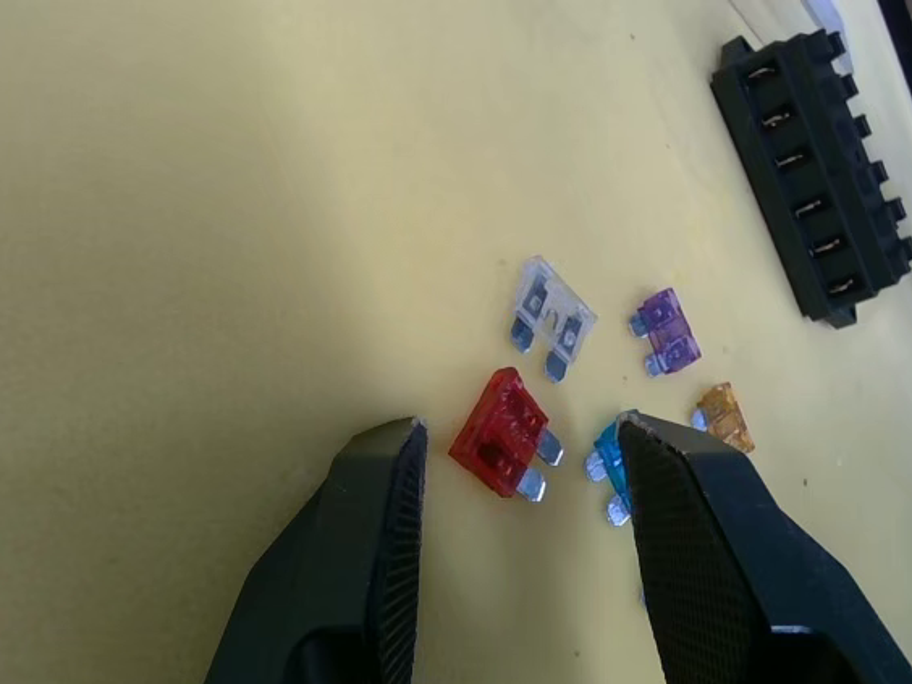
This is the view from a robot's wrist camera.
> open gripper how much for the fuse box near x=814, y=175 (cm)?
4.3 cm
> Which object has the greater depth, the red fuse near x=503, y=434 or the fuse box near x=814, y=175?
The fuse box
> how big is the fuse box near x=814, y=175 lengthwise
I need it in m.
0.095 m
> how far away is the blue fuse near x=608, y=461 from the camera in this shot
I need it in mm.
125 mm
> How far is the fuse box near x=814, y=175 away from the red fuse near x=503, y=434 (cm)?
17.5 cm
